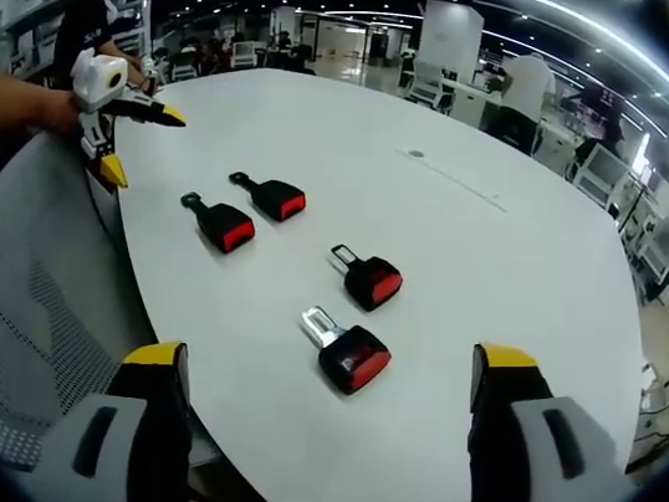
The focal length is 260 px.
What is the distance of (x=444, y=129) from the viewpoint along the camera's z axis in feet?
2.93

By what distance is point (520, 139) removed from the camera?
202.8 cm

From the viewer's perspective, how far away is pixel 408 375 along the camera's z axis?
23.0cm

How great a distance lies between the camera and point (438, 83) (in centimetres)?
252.0

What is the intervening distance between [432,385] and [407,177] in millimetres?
435

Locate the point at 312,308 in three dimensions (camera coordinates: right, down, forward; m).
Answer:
(-0.023, 0.062, 0.276)

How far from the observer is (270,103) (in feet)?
2.73

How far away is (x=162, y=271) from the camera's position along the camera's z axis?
27.5 centimetres

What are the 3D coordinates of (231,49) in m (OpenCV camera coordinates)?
(-1.588, -3.195, 3.030)

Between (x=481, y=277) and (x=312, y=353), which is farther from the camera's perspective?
(x=481, y=277)

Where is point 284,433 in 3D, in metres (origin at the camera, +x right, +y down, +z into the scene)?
(-0.039, 0.152, 0.178)

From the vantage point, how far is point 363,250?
0.35 m

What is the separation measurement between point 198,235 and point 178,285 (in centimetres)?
8.9

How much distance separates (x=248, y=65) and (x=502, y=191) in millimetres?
4226

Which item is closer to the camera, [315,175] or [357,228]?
[357,228]

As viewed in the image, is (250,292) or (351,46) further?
(351,46)

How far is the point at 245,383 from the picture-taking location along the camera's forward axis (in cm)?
20.5

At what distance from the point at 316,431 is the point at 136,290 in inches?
10.10

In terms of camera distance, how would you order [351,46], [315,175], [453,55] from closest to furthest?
[315,175] → [453,55] → [351,46]

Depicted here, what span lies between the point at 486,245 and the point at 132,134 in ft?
3.32

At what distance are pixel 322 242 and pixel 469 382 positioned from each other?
9.92 inches

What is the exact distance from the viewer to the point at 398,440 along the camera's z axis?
0.18 metres

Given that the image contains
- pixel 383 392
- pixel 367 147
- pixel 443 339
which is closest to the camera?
pixel 383 392
